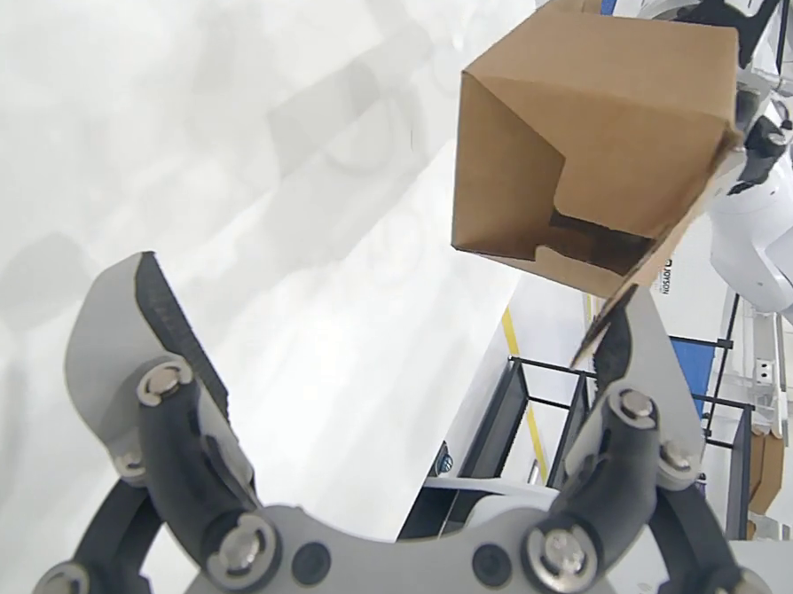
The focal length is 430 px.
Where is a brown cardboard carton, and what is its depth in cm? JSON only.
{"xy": [598, 129], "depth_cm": 12.6}
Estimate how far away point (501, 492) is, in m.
0.61
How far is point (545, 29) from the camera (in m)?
0.16
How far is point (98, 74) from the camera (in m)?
0.15
